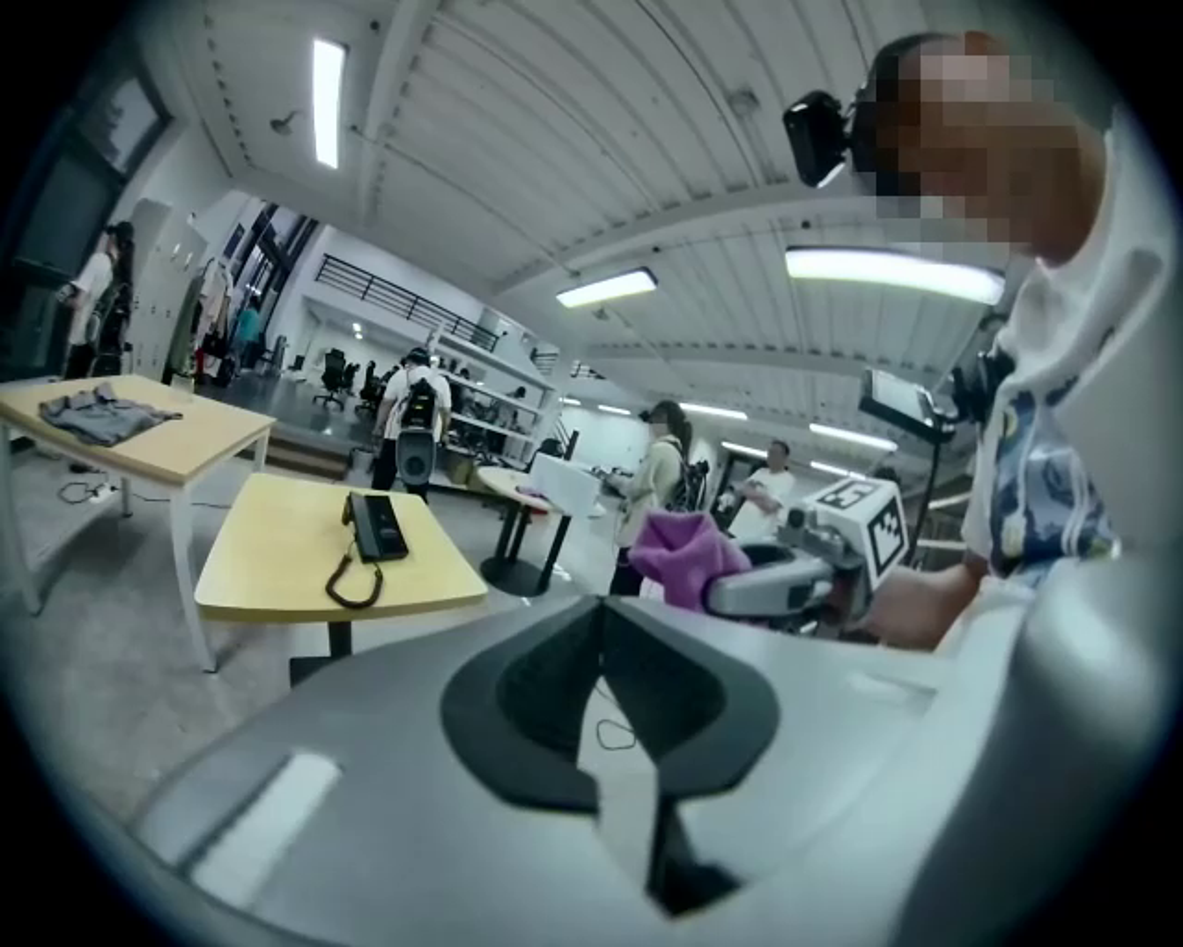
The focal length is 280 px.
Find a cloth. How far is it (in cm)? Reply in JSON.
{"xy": [671, 541], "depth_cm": 20.0}
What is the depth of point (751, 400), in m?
4.206
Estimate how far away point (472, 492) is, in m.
3.706
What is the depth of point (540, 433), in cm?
434.3
